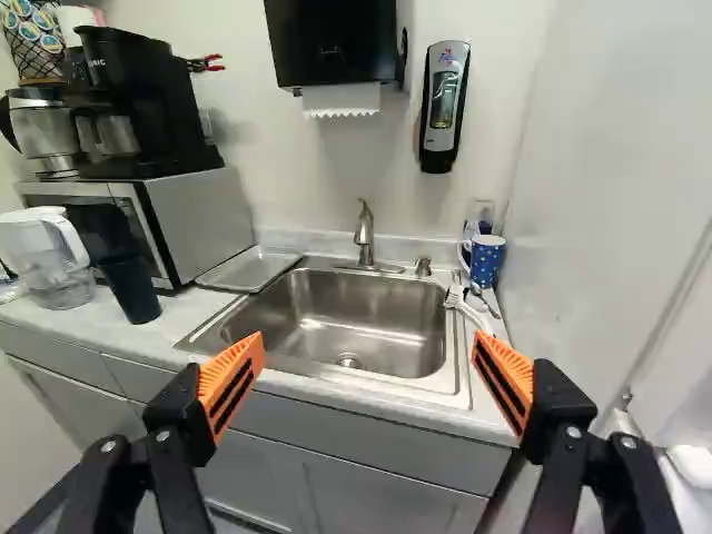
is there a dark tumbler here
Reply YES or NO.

YES

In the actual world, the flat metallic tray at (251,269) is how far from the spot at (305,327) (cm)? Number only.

25.9

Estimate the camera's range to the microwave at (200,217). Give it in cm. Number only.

77.3

